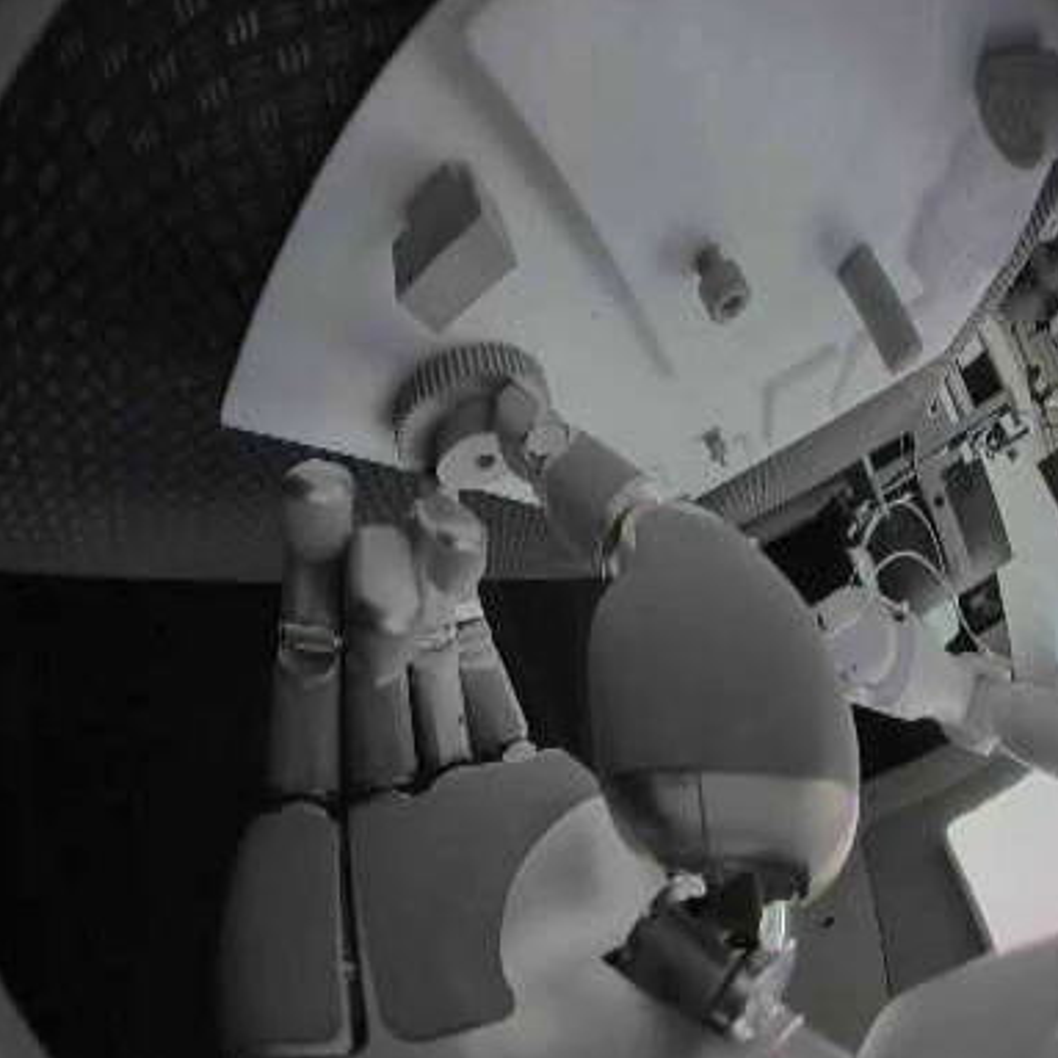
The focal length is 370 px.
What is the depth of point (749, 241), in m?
0.085
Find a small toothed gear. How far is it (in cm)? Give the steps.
Pixel: (448, 401)
Opposite edges: (397, 442), (523, 353)
Size in pixels = sqrt((523 - 397)**2 + (442 - 353)**2) = 154 px
Physical size ~ 5.0 cm
Distance from the camera = focal length * physical size / size in pixels = 370 * 5.0 / 154 = 12.0 cm
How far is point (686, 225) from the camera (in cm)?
7.8
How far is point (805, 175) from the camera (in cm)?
6.6
